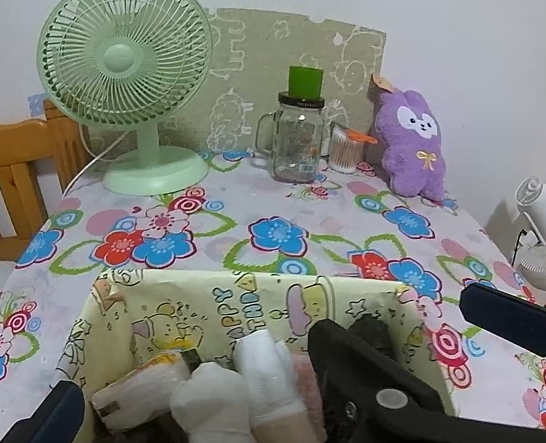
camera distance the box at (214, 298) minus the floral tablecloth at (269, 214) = -25.6 centimeters
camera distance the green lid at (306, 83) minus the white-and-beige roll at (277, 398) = 30.9 centimeters
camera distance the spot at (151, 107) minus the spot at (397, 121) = -17.8 centimeters
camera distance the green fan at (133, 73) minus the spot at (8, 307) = 8.3 centimeters
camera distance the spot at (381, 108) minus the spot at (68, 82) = 26.3 centimeters
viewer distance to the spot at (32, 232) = 61.9 centimeters
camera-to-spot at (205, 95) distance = 58.3 centimeters
